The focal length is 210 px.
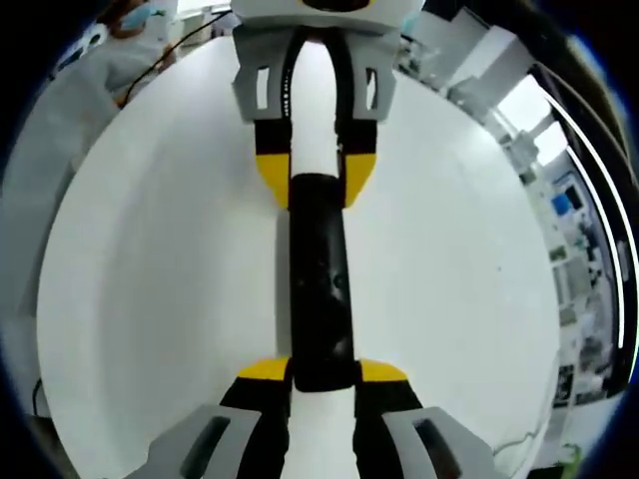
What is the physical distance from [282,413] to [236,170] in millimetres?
177

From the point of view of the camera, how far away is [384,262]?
173 millimetres

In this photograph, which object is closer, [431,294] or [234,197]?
[234,197]

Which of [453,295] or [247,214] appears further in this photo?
[453,295]

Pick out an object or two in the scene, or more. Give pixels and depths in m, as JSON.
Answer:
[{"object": "remote", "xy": [319, 284], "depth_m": 0.116}, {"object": "table", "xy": [160, 299], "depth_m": 0.112}]

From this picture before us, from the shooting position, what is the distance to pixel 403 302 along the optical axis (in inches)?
6.53

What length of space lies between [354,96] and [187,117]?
20.4 centimetres

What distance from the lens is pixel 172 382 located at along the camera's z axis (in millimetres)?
95

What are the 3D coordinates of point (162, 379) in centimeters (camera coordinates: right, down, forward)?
(-10.7, 8.3, 9.3)

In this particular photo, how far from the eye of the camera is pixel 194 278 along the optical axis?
125 millimetres

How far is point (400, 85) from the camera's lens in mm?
395

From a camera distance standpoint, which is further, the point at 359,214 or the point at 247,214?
the point at 359,214

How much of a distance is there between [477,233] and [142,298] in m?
0.382

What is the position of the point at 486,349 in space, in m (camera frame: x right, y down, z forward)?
(0.202, 0.115, 0.181)

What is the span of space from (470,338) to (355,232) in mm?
175

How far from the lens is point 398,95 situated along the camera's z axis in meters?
0.347

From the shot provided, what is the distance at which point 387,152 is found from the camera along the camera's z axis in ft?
0.767

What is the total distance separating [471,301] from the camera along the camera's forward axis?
19.4 cm
